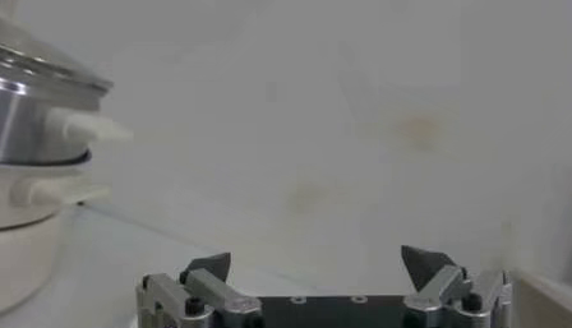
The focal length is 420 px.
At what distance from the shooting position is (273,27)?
0.721 m

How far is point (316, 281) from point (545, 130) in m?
0.492

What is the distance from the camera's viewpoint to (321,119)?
2.396ft

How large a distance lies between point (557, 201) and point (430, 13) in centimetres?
40.9

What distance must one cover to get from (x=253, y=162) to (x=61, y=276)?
343 millimetres

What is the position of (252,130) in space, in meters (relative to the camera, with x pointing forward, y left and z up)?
(0.733, 0.058, 0.058)

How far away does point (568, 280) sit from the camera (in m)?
0.755

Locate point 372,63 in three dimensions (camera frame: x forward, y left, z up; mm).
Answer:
(722, -149, 174)

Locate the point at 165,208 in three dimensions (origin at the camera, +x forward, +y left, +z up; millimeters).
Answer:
(741, 210, -78)

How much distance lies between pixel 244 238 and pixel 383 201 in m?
0.254

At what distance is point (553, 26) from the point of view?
71.7cm

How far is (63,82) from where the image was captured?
0.357 meters

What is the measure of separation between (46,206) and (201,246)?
39.3cm

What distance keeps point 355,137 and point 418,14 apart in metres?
0.237

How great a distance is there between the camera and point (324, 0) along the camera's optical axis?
2.342ft

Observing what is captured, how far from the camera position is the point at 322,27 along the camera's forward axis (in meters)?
0.718

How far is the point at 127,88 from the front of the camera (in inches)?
28.93

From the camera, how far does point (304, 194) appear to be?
0.740m
